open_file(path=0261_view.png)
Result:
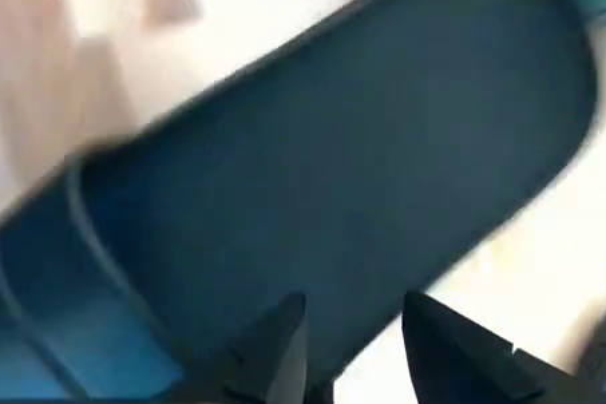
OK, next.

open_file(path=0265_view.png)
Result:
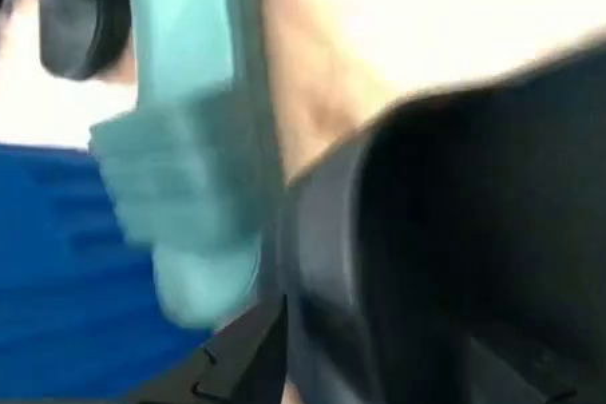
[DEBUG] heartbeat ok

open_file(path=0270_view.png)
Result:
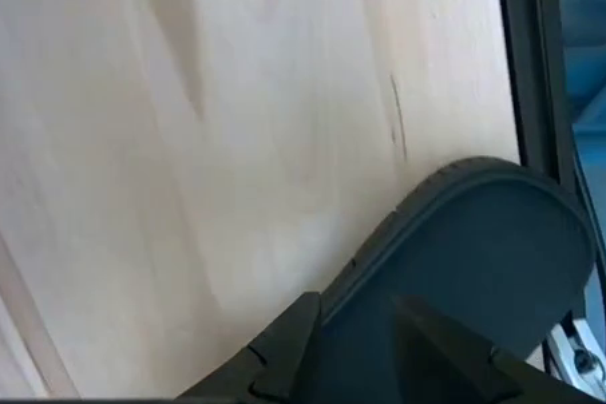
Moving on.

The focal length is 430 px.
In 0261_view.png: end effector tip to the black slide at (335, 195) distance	4 cm
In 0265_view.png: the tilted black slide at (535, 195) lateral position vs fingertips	7 cm to the right
